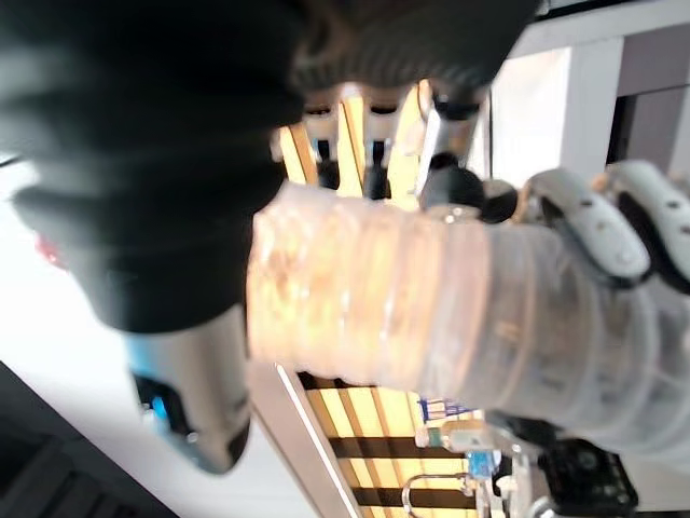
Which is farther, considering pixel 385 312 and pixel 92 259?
pixel 385 312

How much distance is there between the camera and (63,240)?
58 millimetres

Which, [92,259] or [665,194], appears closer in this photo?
[92,259]

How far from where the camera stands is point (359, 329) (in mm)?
113

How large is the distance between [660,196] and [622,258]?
0.026 metres

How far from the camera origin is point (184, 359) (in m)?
0.078

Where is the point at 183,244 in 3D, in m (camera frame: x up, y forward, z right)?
(0.006, 0.062, -0.026)

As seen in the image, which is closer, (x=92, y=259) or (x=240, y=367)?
(x=92, y=259)

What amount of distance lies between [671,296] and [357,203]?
9.4cm

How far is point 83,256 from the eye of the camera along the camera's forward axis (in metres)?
0.061

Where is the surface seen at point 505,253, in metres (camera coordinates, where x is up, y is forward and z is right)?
(0.007, 0.105, 0.054)

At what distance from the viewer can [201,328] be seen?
0.246 feet

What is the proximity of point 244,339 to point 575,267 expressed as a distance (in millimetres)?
96

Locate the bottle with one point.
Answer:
[388,313]

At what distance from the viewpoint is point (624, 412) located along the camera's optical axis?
0.316 feet

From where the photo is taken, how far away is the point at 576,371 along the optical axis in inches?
3.85

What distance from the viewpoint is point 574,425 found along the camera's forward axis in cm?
10.5
